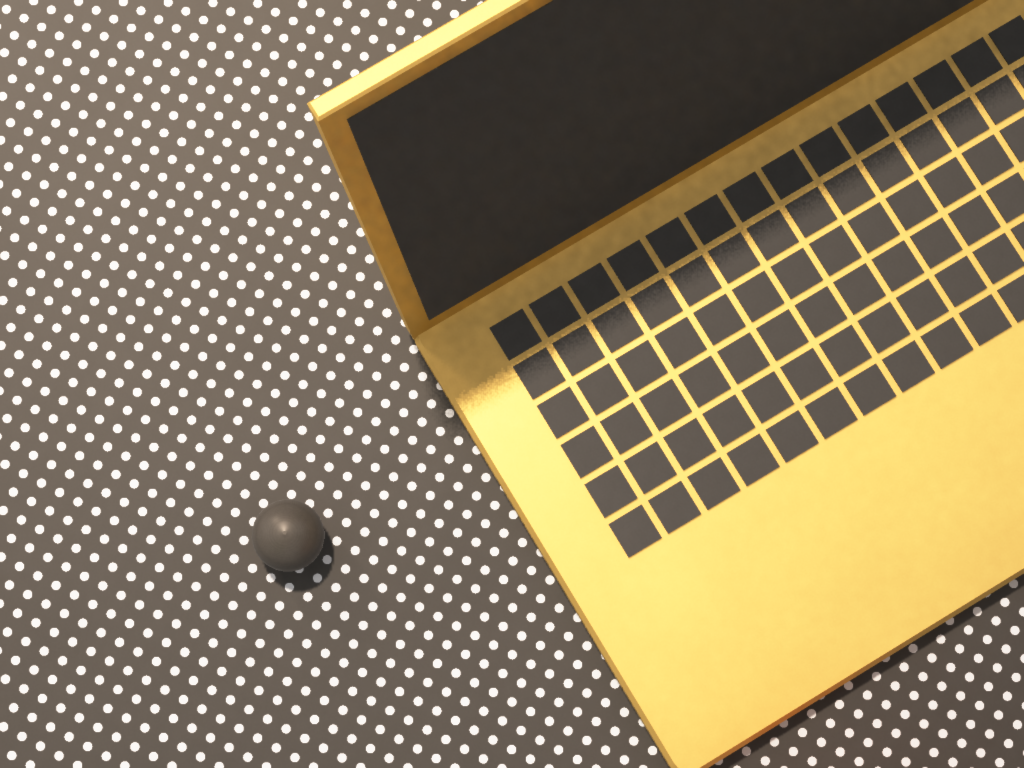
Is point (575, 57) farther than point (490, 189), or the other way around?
point (490, 189)

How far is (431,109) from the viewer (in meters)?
0.71

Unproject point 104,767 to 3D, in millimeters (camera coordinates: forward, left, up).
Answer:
(844, 166, -156)

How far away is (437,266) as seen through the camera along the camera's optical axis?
812 mm

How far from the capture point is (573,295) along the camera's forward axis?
0.86 m

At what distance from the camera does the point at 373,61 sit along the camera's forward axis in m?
0.89

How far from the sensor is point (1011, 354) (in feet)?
2.82

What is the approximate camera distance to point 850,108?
2.866 feet

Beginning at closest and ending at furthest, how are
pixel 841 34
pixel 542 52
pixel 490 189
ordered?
pixel 542 52, pixel 490 189, pixel 841 34

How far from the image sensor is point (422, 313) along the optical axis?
0.84 meters

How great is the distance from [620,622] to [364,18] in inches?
11.03

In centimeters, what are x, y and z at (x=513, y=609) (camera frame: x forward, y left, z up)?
(85.4, -0.1, -9.3)

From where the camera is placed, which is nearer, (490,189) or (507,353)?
(490,189)

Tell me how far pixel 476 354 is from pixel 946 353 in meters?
0.20

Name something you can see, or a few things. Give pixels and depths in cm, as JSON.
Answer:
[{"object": "ball", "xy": [288, 535], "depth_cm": 82.8}]

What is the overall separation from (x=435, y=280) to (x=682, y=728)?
8.13 inches

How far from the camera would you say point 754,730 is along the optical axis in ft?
2.74

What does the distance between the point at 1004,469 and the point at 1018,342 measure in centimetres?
5.4
